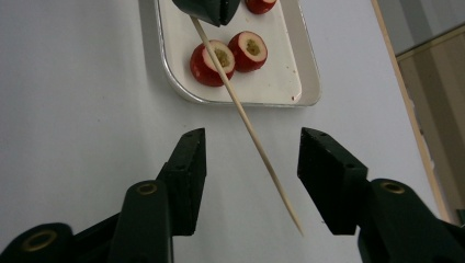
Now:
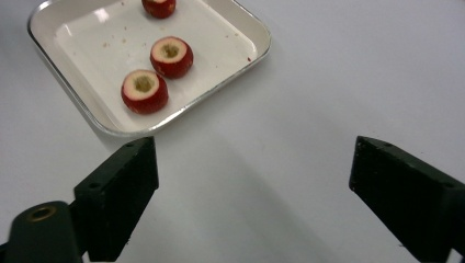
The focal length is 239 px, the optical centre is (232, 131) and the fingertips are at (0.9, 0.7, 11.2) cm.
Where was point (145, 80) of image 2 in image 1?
[224, 56]
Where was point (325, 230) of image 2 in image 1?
out of view
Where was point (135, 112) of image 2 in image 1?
[193, 73]
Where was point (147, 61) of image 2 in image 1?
[227, 40]
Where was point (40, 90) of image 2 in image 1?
out of view
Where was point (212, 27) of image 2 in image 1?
[281, 51]
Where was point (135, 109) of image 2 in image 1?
[198, 72]
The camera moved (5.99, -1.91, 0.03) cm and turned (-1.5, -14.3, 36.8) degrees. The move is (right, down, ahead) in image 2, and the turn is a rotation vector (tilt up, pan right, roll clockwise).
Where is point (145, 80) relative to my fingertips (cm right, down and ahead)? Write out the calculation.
In image 1: (224, 56)
Lens distortion: small
With the camera's turn undone = (224, 56) rotated by (1.5, 14.3, -36.8) degrees = (234, 51)
Disparity in x = 234 − 145 = 89 px
Pixels from centre = 234 − 232 = 2 px
Depth = (focal length × move right − pixels from centre × move ahead) ÷ disparity = (239 × 5.99 − 2 × 0.03) ÷ 89 = (1431.61 − 0.06) ÷ 89 = 1431.55 ÷ 89 = 16.1 cm
Right of the camera = (x − centre x) × depth ÷ focal length = (145 − 232) × 16.1 ÷ 239 = -5.9 cm
Down from the camera = (y − centre y) × depth ÷ focal length = (80 − 131) × 16.1 ÷ 239 = -3.4 cm
From the fingertips = (right, down, depth) − fingertips = (-5.9, -3.4, 16.1) − (0.9, 0.7, 11.2) = (-6.8, -4.1, 4.9) cm
Between the fingers? no
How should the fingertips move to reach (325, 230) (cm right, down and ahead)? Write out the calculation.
In image 1: out of view, so can't triangulate
Estimated depth ≈ 14.7 cm
Right of the camera = (x − centre x) × depth ÷ focal length = (325 − 232) × 14.7 ÷ 239 = 5.7 cm
Down from the camera = (y − centre y) × depth ÷ focal length = (230 − 131) × 14.7 ÷ 239 = 6.1 cm
From the fingertips = (right, down, depth) − fingertips = (5.7, 6.1, 14.7) − (0.9, 0.7, 11.2) = (4.8, 5.4, 3.5) cm
Between the fingers? no
